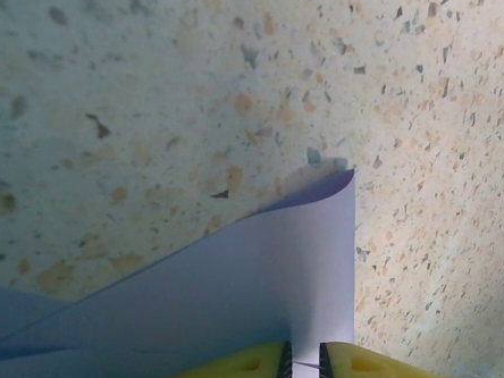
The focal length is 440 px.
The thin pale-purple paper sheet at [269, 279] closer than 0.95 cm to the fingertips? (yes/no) No
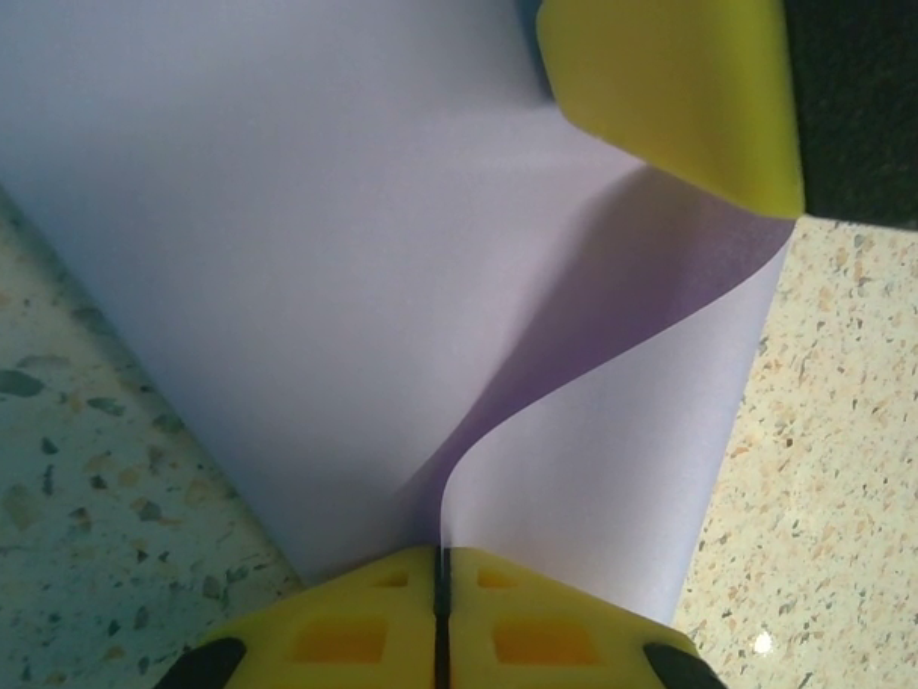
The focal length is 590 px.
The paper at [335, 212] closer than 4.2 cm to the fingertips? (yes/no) No
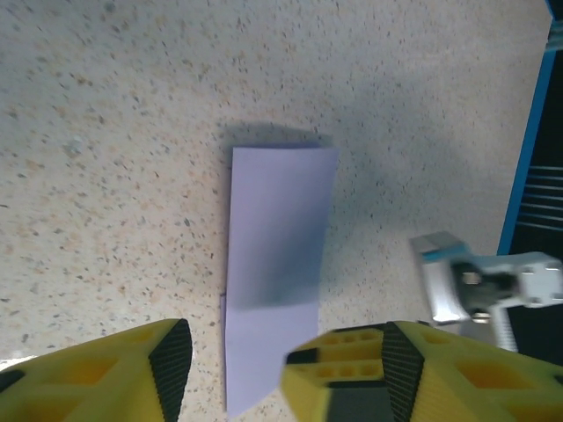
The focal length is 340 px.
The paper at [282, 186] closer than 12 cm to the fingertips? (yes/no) No
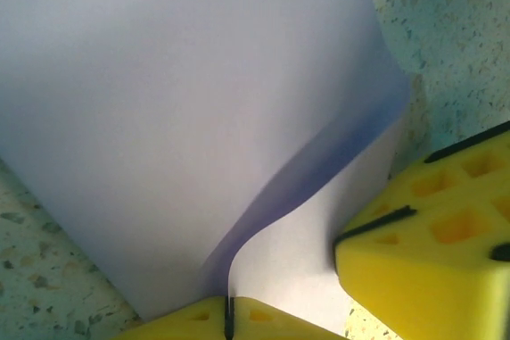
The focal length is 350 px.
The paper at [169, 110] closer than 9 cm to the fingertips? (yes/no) Yes
